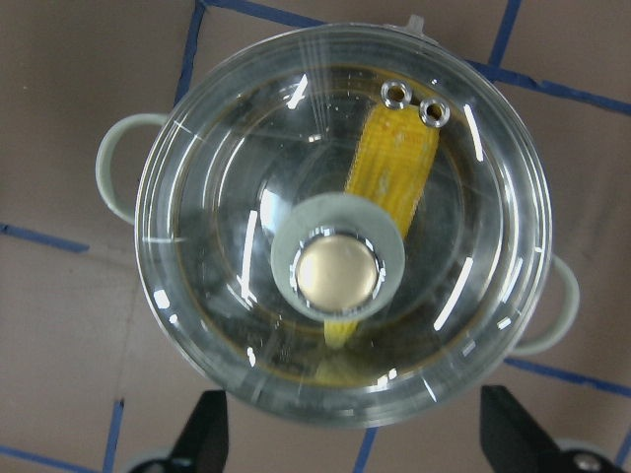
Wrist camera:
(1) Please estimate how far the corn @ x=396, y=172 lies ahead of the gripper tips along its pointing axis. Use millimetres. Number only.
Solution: 151
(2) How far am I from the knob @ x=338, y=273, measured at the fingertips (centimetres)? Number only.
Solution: 6
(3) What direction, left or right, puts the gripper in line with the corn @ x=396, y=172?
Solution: right
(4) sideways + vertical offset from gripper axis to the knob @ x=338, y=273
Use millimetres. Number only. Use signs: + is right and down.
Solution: [-2, -36]
